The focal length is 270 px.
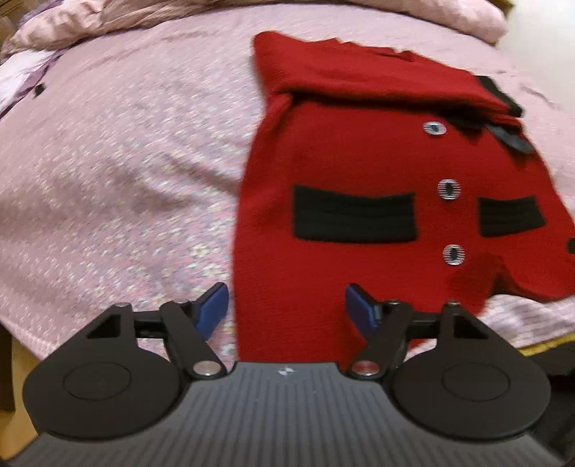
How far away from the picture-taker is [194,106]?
0.863 feet

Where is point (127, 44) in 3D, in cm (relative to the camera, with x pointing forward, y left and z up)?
(40.7, 34.7, 39.4)

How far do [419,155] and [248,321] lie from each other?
220mm

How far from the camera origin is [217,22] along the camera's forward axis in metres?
0.452

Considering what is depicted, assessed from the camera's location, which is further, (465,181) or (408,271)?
(465,181)

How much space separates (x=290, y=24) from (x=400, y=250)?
0.495m

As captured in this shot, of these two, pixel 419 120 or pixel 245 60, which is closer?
pixel 419 120

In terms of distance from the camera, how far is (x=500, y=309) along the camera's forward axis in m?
0.159

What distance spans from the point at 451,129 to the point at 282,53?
0.219 meters

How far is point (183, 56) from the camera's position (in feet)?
1.128

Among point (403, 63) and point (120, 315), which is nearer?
point (120, 315)

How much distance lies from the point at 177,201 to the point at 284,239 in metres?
0.091

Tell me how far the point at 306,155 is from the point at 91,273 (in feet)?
0.725

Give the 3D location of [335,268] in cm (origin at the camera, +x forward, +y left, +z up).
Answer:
(19.6, -3.6, -3.2)

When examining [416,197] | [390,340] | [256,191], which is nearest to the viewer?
[390,340]

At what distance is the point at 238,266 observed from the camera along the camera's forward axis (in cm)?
17.4

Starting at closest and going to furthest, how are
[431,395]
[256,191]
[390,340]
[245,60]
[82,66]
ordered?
[431,395] < [390,340] < [256,191] < [245,60] < [82,66]

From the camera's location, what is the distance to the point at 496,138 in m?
0.268

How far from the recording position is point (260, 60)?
279 mm

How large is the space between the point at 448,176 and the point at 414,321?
0.212m

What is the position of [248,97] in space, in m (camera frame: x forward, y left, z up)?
(0.277, 0.043, 0.144)

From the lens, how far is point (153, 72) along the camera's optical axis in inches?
12.41

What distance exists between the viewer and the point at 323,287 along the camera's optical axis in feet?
0.600
